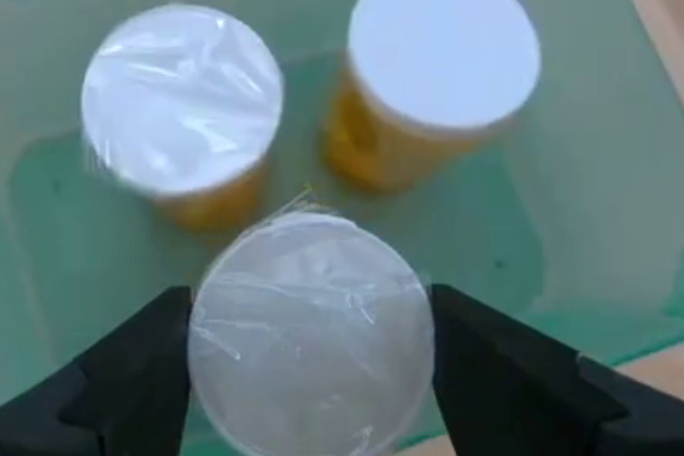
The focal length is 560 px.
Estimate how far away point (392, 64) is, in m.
0.121
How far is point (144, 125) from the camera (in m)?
0.121
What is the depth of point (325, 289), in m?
0.097
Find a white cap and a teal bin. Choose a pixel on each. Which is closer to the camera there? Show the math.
White cap: at (183, 75), depth: about 12.3 cm
Teal bin: at (579, 223), depth: about 18.5 cm
Compare the depths: 12.3 < 18.5
Answer: white cap
